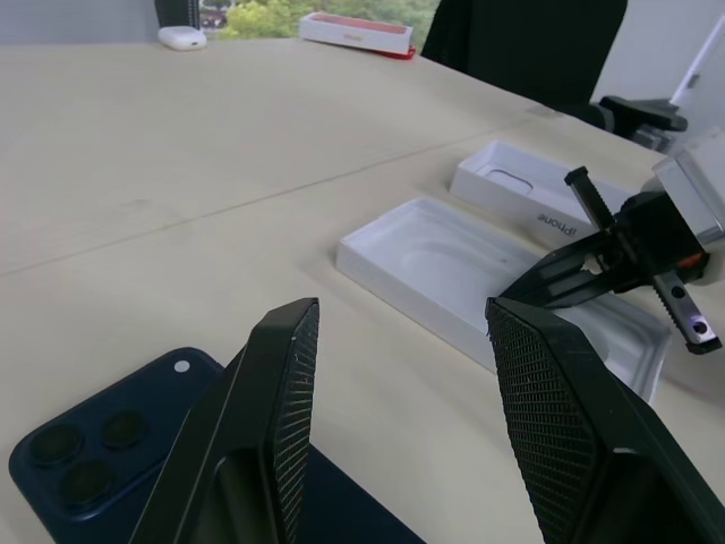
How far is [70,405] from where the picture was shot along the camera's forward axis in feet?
0.56

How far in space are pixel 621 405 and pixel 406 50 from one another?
745 mm

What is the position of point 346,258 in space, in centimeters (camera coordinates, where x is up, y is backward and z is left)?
(0.9, -25.7, 1.0)

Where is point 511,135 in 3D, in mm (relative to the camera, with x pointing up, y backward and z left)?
(164, -522, -173)

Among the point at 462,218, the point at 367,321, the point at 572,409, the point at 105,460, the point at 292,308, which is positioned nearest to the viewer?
the point at 572,409

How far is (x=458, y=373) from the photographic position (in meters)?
0.22

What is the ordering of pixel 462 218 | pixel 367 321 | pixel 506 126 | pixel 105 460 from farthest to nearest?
1. pixel 506 126
2. pixel 462 218
3. pixel 367 321
4. pixel 105 460

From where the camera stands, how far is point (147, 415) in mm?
164

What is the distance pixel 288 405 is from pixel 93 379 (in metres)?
0.15

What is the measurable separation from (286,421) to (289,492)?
0.01 meters

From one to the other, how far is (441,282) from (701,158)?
0.14 metres

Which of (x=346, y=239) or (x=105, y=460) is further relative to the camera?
(x=346, y=239)

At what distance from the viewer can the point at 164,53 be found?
527mm

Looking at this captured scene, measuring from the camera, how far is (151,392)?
0.17 m

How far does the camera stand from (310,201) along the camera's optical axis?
317 millimetres

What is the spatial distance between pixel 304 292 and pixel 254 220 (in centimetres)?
7.3

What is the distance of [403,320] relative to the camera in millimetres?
241

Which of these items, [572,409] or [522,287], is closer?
[572,409]

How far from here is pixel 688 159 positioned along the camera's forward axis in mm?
183

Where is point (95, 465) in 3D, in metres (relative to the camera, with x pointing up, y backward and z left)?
(-0.064, -0.147, 0.090)

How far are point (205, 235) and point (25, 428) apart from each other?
0.14 m

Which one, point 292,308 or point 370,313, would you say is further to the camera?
point 370,313

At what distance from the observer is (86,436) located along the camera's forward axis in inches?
6.08
